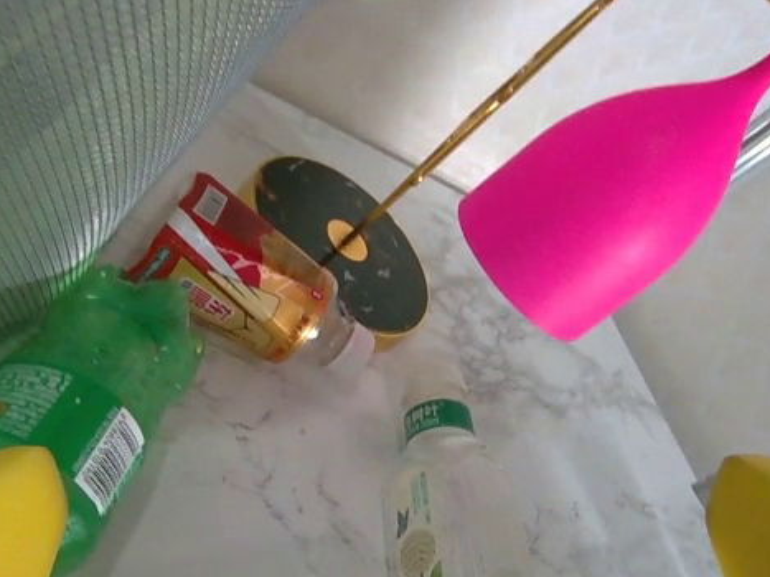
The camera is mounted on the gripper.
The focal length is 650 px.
Which side of the image, right or left, is farther from the green bottle at pixel column 68, row 386?
Answer: right
Turning the picture 90 degrees clockwise into portrait, which half would hold the bin at pixel column 20, row 58, the top or bottom?
Answer: top
